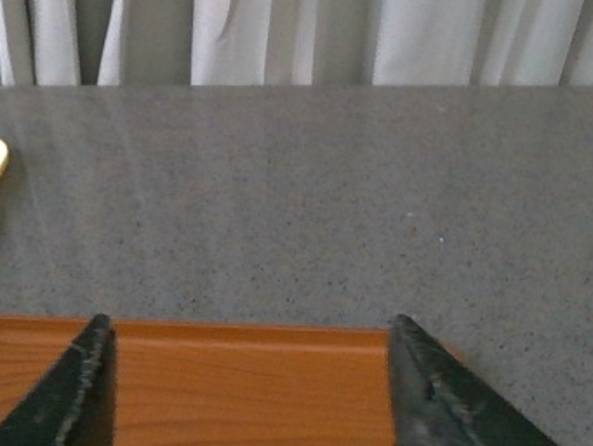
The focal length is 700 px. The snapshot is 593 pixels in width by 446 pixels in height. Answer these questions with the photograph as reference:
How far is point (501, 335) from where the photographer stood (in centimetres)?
44.4

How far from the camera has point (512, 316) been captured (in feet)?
1.503

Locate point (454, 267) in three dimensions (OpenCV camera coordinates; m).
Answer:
(0.105, 0.029, 0.491)

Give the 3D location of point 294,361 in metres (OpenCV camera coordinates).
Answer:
(-0.002, 0.080, 0.412)

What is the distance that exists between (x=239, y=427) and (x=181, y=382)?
43mm

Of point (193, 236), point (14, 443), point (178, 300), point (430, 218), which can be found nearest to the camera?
point (14, 443)

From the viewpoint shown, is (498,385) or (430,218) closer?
(498,385)

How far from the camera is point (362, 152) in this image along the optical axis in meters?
0.602

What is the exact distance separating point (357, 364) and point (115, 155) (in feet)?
0.931

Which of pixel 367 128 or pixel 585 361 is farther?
pixel 367 128

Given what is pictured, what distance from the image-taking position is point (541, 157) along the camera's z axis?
610 mm

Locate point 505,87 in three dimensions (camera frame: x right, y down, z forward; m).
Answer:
(0.203, -0.134, 0.710)

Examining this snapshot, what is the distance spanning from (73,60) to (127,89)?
6.2cm

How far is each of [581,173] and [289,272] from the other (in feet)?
0.895

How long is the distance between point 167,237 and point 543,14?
414 mm

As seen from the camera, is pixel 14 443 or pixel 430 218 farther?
pixel 430 218

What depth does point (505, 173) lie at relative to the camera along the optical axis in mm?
588

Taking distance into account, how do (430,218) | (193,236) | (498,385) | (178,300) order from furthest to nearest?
(430,218), (193,236), (178,300), (498,385)

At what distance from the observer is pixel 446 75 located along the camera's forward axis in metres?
0.698

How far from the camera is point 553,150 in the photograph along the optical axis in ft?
2.040

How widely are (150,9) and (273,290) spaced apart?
0.341 metres

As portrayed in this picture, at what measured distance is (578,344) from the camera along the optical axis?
0.444 meters

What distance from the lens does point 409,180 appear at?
0.573 m
